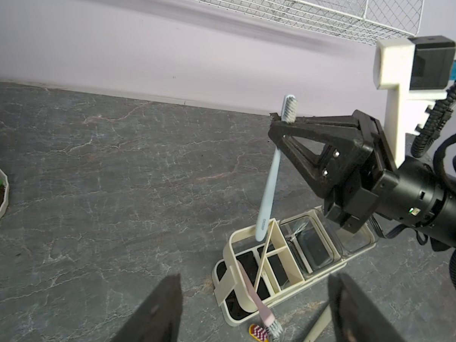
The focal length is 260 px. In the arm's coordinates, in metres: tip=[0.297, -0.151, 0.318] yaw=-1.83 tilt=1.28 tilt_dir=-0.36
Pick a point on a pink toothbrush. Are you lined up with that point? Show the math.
Pink toothbrush: at (254, 295)
Going straight down, the gripper lands: below the picture
Offset right in the picture ≈ 0.061 m
Offset up in the picture ≈ 0.054 m
Picture right, in the arm's axes = (cos(yaw), sin(yaw)) = (cos(-1.83), sin(-1.83)) = (-0.256, -0.967)
Picture up, in the arm's axes = (-sin(yaw), cos(yaw)) = (0.967, -0.256)
Move = offset right × picture right + offset up × picture up = 0.061 × (-0.256, -0.967) + 0.054 × (0.967, -0.256) = (0.037, -0.073) m
Target = tip + move = (0.297, -0.151) + (0.037, -0.073) = (0.334, -0.224) m
Length of the move = √(0.037² + (-0.073)²) = 0.082 m
Lined up (within 0.02 m)? 0.082 ≥ 0.02, so no
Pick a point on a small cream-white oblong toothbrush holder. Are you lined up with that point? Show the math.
Small cream-white oblong toothbrush holder: at (230, 248)
Going straight down, the gripper lands: below the picture
Offset right in the picture ≈ 0.034 m
Offset up in the picture ≈ 0.101 m
Picture right, in the arm's axes = (cos(yaw), sin(yaw)) = (cos(-1.83), sin(-1.83)) = (-0.256, -0.967)
Picture up, in the arm's axes = (-sin(yaw), cos(yaw)) = (0.967, -0.256)
Move = offset right × picture right + offset up × picture up = 0.034 × (-0.256, -0.967) + 0.101 × (0.967, -0.256) = (0.089, -0.059) m
Target = tip + move = (0.297, -0.151) + (0.089, -0.059) = (0.386, -0.210) m
Length of the move = √(0.089² + (-0.059)²) = 0.107 m
Lined up (within 0.02 m)? 0.107 ≥ 0.02, so no
